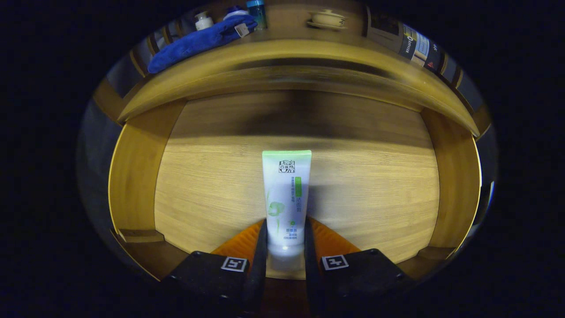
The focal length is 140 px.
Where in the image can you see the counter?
(282, 53)

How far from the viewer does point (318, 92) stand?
7.23 inches

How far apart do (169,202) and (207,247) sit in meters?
0.096

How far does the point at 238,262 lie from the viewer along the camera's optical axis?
63 millimetres

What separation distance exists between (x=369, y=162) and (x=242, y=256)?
172mm

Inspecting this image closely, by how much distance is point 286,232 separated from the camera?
0.383 ft

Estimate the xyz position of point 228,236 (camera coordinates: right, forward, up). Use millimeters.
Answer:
(-71, 146, -100)

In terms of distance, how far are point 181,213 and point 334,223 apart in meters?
0.205

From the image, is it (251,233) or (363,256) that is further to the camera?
(251,233)

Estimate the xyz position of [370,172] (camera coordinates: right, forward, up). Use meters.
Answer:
(0.101, 0.155, -0.010)

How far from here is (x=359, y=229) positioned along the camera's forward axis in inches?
5.54

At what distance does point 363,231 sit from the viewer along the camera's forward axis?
140 mm

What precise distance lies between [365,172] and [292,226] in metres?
0.110

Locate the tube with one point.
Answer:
(286,198)

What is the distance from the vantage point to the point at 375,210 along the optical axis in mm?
144

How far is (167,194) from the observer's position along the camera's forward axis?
0.527ft

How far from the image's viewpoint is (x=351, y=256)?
65 millimetres

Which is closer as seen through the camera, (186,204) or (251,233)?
(251,233)

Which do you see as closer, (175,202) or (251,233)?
(251,233)
